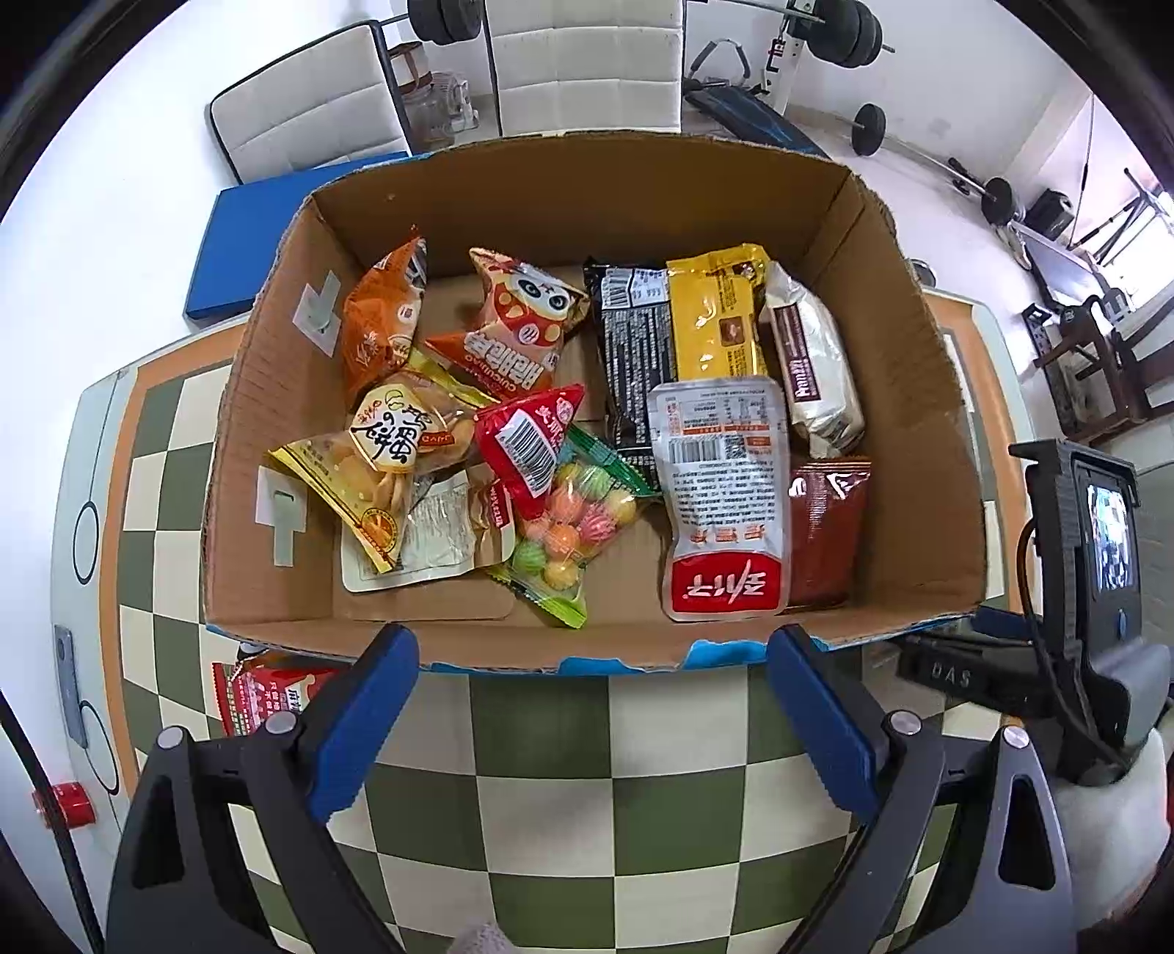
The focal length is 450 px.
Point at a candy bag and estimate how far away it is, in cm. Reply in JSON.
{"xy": [596, 494], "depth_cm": 21.2}
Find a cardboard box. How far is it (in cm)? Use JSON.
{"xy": [613, 197], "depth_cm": 21.4}
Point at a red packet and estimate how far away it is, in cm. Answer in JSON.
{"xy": [519, 435], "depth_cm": 18.0}
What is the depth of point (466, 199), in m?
0.209
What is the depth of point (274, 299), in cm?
17.5
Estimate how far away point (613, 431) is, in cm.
22.3
